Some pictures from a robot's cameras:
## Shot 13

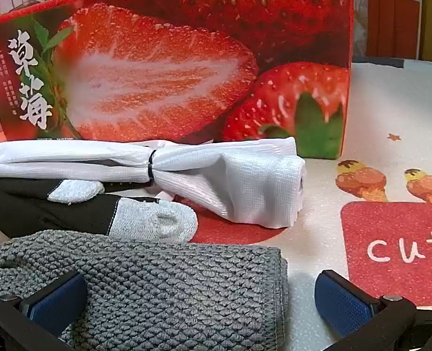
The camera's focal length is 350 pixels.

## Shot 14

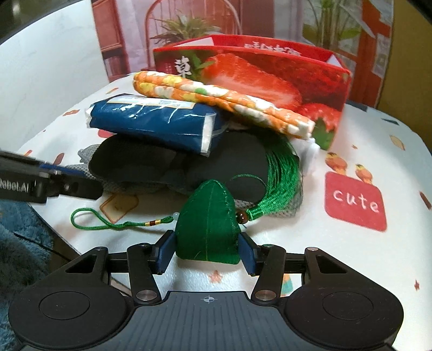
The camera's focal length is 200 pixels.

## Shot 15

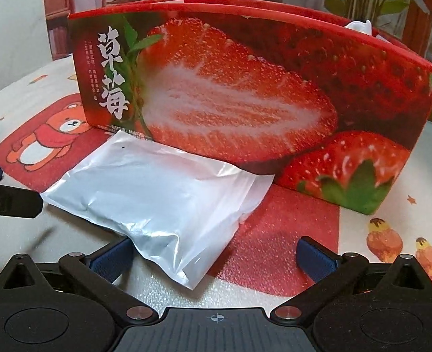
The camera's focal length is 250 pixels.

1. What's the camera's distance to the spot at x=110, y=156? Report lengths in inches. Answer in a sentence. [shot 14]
The depth at the spot at x=110, y=156 is 7.9 inches.
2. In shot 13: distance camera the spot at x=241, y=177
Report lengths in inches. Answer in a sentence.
Along the camera's viewing axis, the spot at x=241, y=177 is 6.7 inches out.
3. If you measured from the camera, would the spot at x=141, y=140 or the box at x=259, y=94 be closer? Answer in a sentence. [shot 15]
Measured from the camera, the closer of the spot at x=141, y=140 and the box at x=259, y=94 is the box at x=259, y=94.
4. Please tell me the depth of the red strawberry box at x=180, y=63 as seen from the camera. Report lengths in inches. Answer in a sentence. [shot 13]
Seen from the camera, the red strawberry box at x=180, y=63 lies at a depth of 9.0 inches.
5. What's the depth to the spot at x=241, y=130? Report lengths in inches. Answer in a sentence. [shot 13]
The spot at x=241, y=130 lies at roughly 9.8 inches from the camera.
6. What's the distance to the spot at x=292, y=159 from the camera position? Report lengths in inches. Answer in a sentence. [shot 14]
The camera is separated from the spot at x=292, y=159 by 7.5 inches.
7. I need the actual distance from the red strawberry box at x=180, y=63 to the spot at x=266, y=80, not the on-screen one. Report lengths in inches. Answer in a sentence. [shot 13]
The distance of the red strawberry box at x=180, y=63 from the spot at x=266, y=80 is about 2.3 inches.
